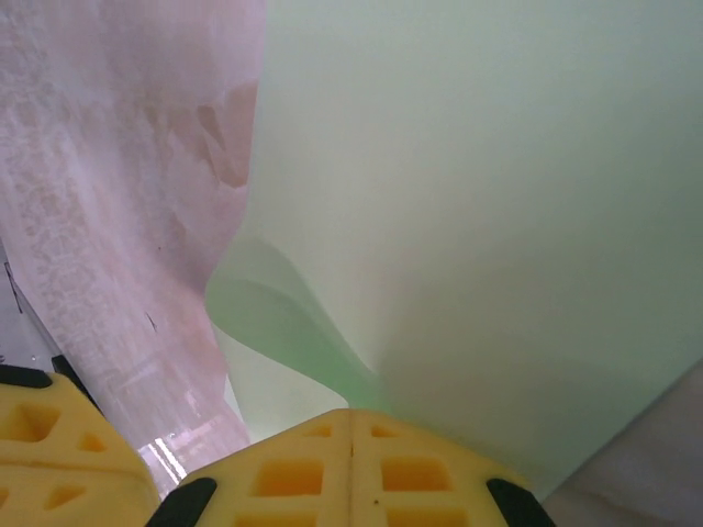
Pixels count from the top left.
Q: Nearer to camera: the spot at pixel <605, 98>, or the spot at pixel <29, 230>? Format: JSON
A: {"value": "spot at pixel <605, 98>"}
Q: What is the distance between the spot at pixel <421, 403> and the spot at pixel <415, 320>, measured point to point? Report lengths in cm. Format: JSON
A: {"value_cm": 1.9}
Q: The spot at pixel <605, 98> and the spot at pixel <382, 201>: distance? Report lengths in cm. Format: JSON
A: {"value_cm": 4.0}
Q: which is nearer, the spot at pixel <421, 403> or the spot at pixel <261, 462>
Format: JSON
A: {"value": "spot at pixel <261, 462>"}
